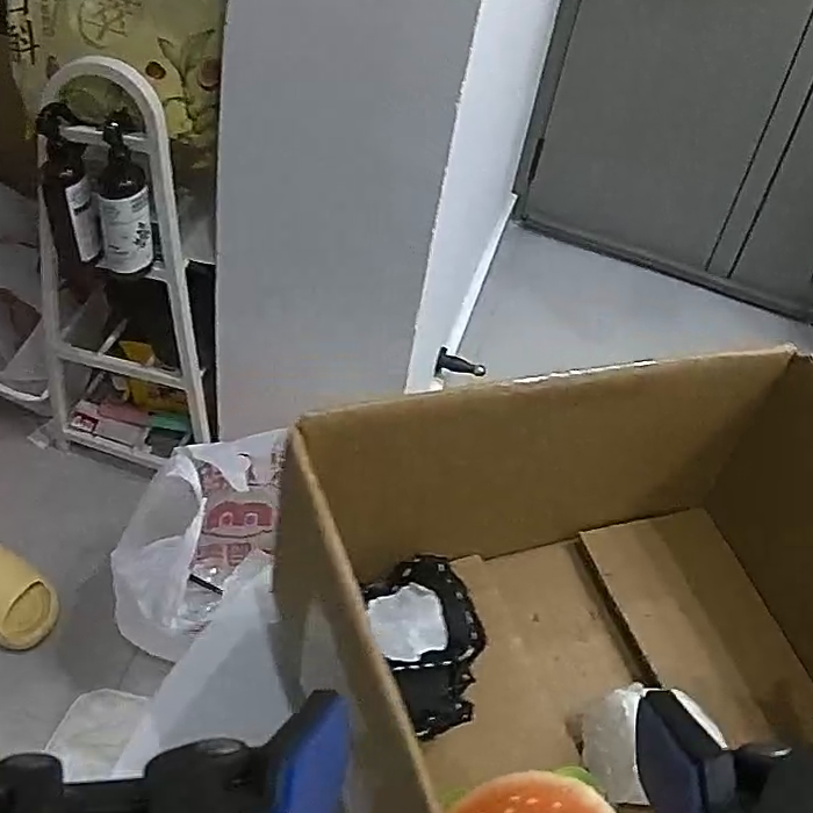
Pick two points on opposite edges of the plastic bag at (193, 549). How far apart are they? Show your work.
Real size ≈ 28.2 cm
Edge pixels: (139, 648), (256, 435)
Size in pixels = sqrt((256 - 139)^2 + (648 - 435)^2) = 243 px
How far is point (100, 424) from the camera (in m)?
1.173
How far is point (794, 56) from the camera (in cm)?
145.0
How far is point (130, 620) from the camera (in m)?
0.891
